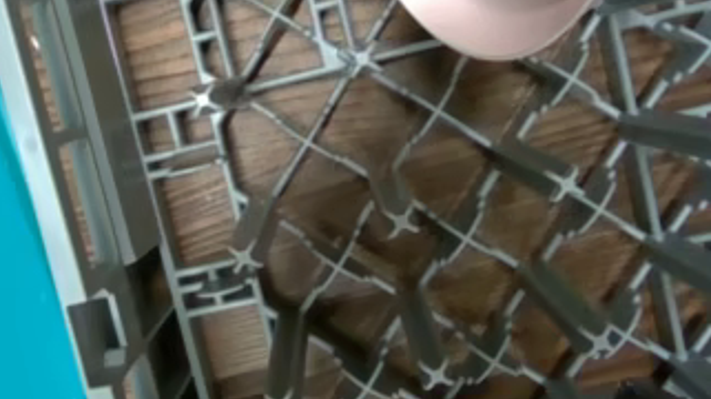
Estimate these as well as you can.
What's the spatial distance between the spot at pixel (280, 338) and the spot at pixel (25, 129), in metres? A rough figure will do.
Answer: Approximately 0.13 metres.
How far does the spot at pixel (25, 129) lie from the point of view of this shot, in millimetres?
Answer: 215 millimetres from the camera.
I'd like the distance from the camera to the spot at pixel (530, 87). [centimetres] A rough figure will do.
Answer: The spot at pixel (530, 87) sits about 31 centimetres away.
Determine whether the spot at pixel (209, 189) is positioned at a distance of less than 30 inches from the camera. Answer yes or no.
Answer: Yes.
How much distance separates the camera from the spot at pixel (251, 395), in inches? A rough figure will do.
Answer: Around 13 inches.
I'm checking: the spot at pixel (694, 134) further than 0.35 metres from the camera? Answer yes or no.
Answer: No.
